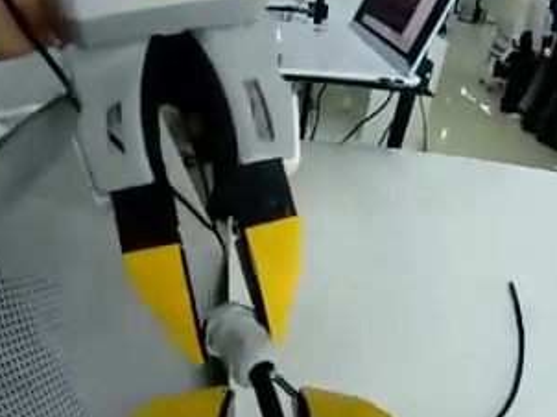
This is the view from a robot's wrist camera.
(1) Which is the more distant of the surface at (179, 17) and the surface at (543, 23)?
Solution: the surface at (543, 23)
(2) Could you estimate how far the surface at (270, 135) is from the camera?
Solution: approximately 14.7 centimetres
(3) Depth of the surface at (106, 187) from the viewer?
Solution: approximately 13.1 centimetres
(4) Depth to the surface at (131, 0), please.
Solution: approximately 11.2 centimetres
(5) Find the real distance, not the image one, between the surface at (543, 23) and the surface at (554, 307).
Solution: approximately 383.3 centimetres
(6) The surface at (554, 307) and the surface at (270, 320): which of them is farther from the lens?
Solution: the surface at (554, 307)
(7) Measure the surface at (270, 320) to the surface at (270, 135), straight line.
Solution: approximately 6.9 centimetres
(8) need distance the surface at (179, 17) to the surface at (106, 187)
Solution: approximately 6.9 centimetres
